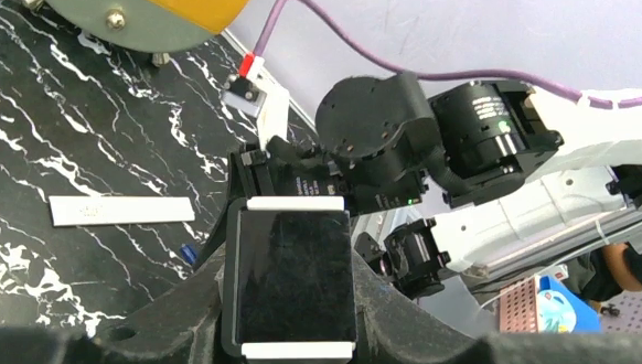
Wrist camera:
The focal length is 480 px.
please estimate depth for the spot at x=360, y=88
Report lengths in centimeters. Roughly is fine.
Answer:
30 centimeters
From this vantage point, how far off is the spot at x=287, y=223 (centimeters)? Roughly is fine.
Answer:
9 centimeters
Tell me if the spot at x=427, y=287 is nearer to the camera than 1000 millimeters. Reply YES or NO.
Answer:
YES
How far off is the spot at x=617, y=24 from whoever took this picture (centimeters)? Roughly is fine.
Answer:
67 centimeters
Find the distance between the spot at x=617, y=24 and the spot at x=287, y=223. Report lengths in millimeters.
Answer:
744 millimeters
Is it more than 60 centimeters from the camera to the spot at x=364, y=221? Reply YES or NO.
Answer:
YES
